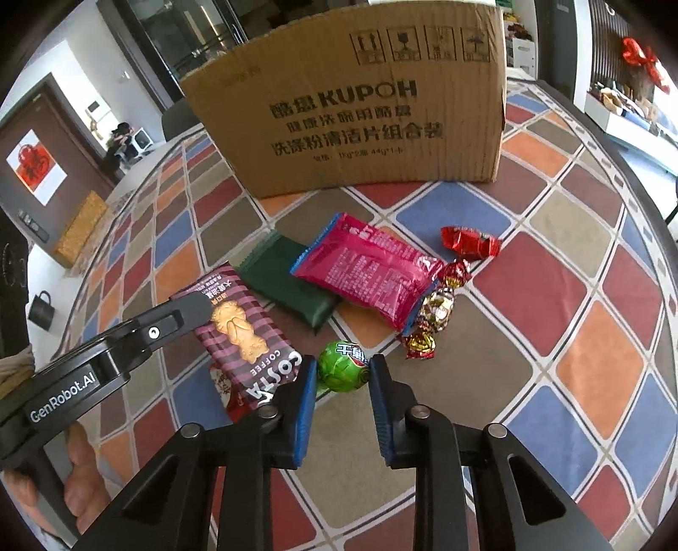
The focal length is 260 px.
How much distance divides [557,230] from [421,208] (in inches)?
4.40

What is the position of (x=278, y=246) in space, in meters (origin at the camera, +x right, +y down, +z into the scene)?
(-0.049, -0.035, 0.195)

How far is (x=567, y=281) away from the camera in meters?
0.126

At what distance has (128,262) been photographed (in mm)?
299

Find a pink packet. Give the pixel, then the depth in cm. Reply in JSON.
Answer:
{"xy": [369, 271], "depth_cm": 14.7}

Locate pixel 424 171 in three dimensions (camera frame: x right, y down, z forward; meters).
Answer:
(0.066, -0.097, 0.186)

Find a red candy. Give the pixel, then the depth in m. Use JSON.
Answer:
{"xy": [468, 244], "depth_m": 0.146}

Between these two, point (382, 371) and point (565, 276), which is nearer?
point (382, 371)

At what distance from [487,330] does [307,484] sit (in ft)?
0.438

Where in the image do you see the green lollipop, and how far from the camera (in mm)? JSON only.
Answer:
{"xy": [343, 367], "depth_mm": 108}

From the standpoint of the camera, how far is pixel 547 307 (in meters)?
0.124

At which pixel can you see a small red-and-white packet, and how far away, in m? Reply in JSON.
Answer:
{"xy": [225, 390], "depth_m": 0.135}

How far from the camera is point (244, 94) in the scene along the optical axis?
0.450 ft

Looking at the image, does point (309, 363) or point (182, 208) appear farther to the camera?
point (182, 208)

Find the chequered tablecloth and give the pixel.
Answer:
(593, 360)

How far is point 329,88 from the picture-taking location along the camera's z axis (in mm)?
132

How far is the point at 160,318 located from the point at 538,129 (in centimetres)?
40.0

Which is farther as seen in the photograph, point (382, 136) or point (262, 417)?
point (382, 136)

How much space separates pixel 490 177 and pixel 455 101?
0.076 m

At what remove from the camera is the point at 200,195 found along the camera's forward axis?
30.5cm

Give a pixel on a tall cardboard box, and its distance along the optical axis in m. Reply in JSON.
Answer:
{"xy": [360, 106], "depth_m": 0.143}

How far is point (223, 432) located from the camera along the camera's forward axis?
0.067m

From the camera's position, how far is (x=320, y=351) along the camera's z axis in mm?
154
